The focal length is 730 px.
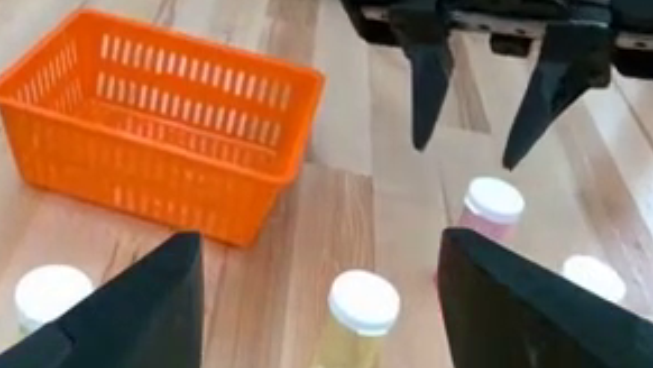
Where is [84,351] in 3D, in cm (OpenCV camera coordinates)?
(-2.3, 1.6, 6.8)

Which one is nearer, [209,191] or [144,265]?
[144,265]

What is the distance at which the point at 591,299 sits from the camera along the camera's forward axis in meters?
0.084

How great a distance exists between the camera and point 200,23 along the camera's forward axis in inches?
21.97

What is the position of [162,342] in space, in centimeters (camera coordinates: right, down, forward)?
(-1.8, 1.7, 8.0)

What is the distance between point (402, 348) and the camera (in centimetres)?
34.6

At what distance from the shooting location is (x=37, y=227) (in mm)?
347

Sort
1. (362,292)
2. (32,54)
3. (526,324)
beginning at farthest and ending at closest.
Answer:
1. (32,54)
2. (362,292)
3. (526,324)

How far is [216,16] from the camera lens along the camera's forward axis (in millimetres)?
571

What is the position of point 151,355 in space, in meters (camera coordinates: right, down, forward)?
(-0.018, 0.018, 0.076)

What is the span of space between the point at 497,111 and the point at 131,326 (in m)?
0.503

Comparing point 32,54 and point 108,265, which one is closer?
point 108,265

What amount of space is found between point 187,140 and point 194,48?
0.055 meters

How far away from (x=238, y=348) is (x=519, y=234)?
0.194 metres

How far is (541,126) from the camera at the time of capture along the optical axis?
38.3 cm

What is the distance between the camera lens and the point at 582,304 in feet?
0.269

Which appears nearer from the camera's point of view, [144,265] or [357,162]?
[144,265]

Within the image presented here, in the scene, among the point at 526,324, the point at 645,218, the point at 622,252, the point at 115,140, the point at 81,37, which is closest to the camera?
the point at 526,324

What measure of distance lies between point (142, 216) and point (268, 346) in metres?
0.095

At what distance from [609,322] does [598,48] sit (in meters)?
0.320

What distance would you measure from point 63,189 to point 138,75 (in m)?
0.095

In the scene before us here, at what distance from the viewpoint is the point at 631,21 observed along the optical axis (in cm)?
35.4

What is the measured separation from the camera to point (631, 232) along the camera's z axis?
0.467 meters
